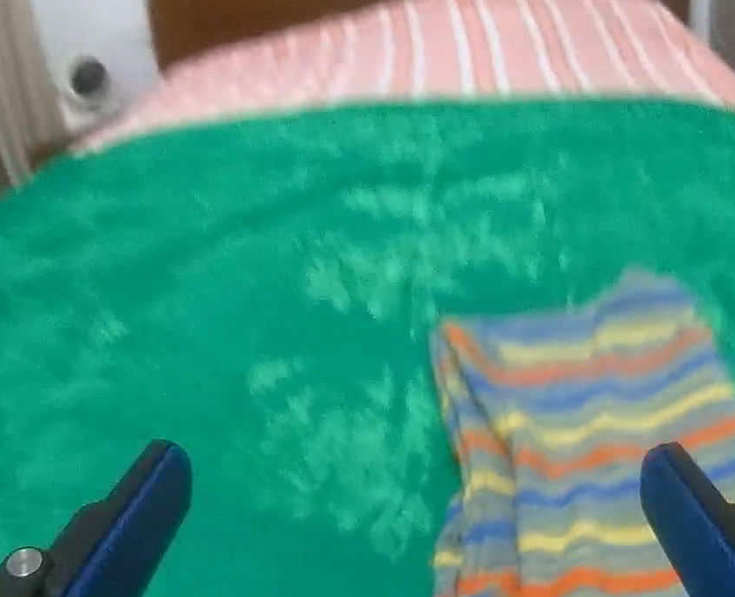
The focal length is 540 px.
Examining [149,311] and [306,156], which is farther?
[306,156]

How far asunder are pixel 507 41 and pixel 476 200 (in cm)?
81.4

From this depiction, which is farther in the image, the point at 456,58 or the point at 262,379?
the point at 456,58

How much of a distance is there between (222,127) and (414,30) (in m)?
0.60

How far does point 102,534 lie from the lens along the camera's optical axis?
0.251 ft

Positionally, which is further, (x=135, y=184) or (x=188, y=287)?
(x=135, y=184)

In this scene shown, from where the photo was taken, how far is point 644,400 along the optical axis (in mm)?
290

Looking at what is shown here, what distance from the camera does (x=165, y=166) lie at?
2.745 feet

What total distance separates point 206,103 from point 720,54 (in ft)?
5.37

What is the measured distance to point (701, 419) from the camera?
0.26 m

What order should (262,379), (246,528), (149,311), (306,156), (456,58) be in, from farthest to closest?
(456,58), (306,156), (149,311), (262,379), (246,528)

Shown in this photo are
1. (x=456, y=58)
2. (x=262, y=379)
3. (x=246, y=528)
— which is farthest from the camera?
(x=456, y=58)

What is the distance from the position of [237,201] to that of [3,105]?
175.9 centimetres

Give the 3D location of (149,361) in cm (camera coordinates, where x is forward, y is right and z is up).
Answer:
(40.5, -17.4, -5.0)

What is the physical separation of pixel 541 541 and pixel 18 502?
329 millimetres

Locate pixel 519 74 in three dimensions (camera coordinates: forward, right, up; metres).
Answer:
(1.120, 0.338, 0.510)

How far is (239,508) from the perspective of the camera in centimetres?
28.6

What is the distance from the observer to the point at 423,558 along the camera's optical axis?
9.65 inches

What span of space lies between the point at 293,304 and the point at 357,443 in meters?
0.17

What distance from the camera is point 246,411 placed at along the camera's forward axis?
1.152 feet

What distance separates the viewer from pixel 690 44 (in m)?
1.13

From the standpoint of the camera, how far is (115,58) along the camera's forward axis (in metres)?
1.79

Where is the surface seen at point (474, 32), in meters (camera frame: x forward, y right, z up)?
(1.210, 0.255, 0.660)
